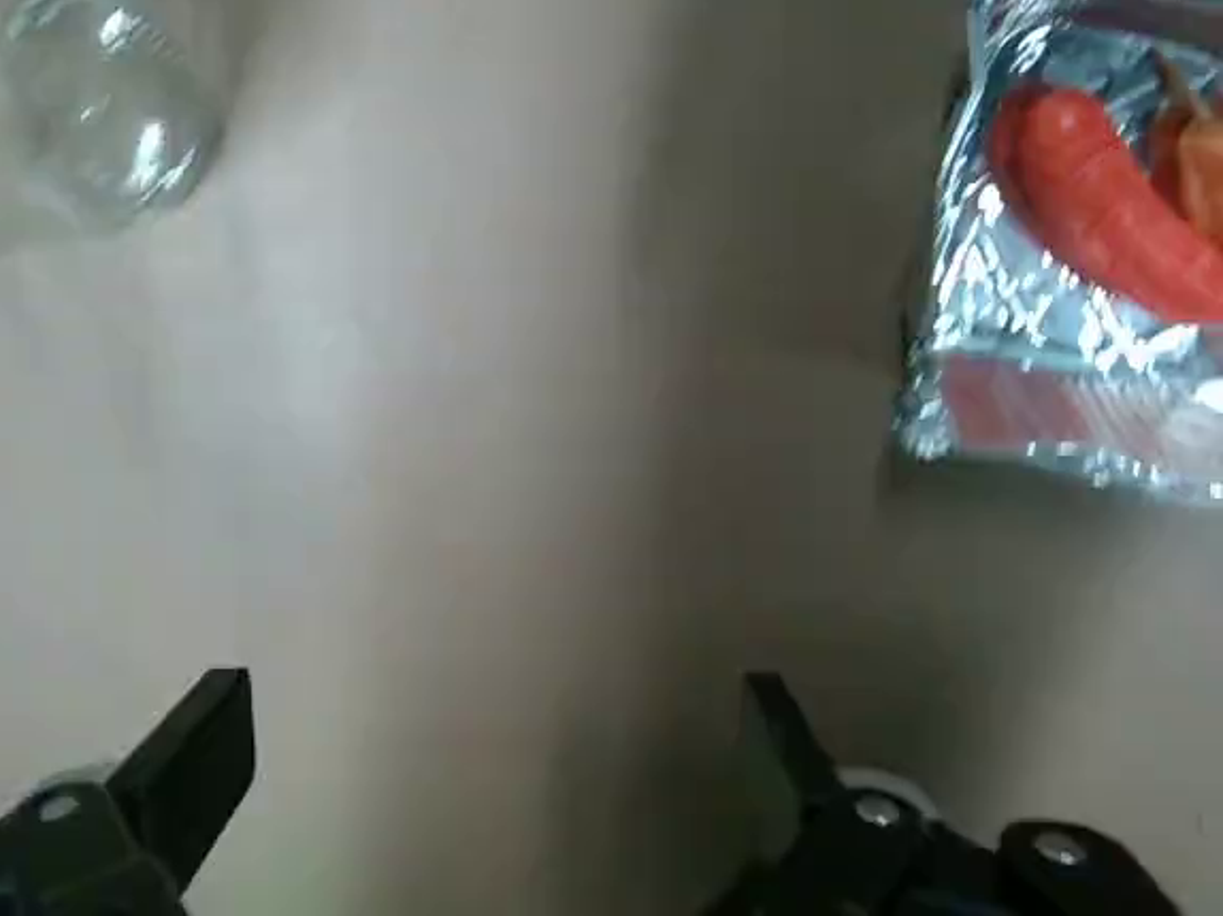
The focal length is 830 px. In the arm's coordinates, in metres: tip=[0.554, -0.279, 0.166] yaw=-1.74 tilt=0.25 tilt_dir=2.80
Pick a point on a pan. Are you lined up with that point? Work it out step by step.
Pan: at (1072, 275)
Going straight down, the gripper lands at: (550, 382)
Gap right in the picture ≈ 0.183 m
Gap up in the picture ≈ 0.043 m
Picture right, in the arm's axes = (cos(yaw), sin(yaw)) = (cos(-1.74), sin(-1.74)) = (-0.168, -0.986)
Picture up, in the arm's axes = (-sin(yaw), cos(yaw)) = (0.986, -0.168)
Move = gap right · picture right + gap up · picture up = 0.183 · (-0.168, -0.986) + 0.043 · (0.986, -0.168) = (0.012, -0.188) m
New position = tip + move = (0.554, -0.279) + (0.012, -0.188) = (0.566, -0.467) m
Distance to move = √(0.012² + (-0.188)²) = 0.188 m
Lined up (within 0.02 m)? 0.188 ≥ 0.02, so no
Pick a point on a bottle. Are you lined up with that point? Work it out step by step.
Bottle: at (105, 107)
Going straight down, the gripper lands at: (550, 382)
Gap right in the picture ≈ -0.155 m
Gap up in the picture ≈ 0.100 m
Picture right, in the arm's axes = (cos(yaw), sin(yaw)) = (cos(-1.74), sin(-1.74)) = (-0.168, -0.986)
Picture up, in the arm's axes = (-sin(yaw), cos(yaw)) = (0.986, -0.168)
Move = gap right · picture right + gap up · picture up = -0.155 · (-0.168, -0.986) + 0.100 · (0.986, -0.168) = (0.125, 0.136) m
New position = tip + move = (0.554, -0.279) + (0.125, 0.136) = (0.679, -0.143) m
Distance to move = √(0.125² + 0.136²) = 0.185 m
Lined up (within 0.02 m)? 0.185 ≥ 0.02, so no
